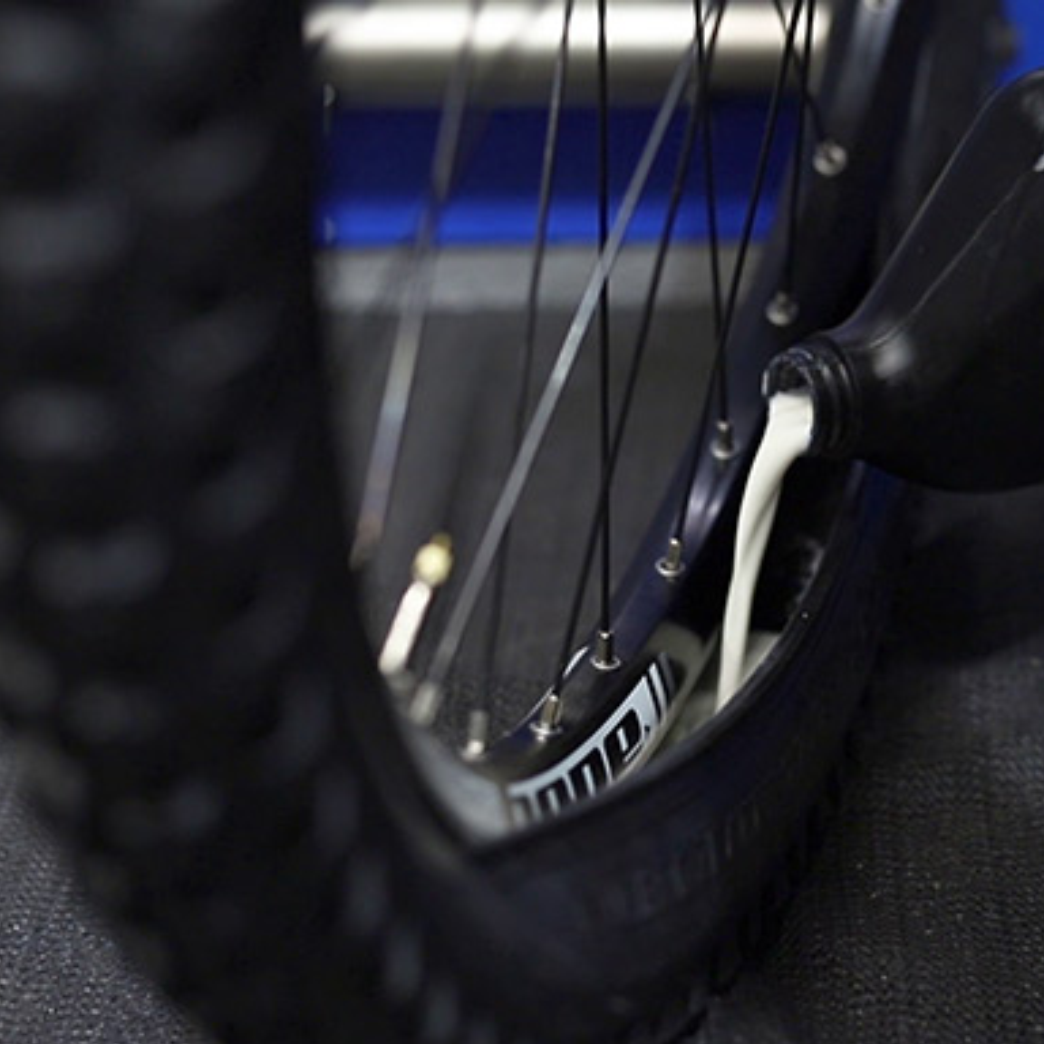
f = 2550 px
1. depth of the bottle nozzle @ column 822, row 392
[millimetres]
609
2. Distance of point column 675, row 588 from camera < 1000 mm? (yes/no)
Yes
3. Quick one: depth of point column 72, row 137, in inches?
15
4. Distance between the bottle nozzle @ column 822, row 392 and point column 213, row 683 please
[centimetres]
23
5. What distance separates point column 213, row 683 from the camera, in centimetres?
41
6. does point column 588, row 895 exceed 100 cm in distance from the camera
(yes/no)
No
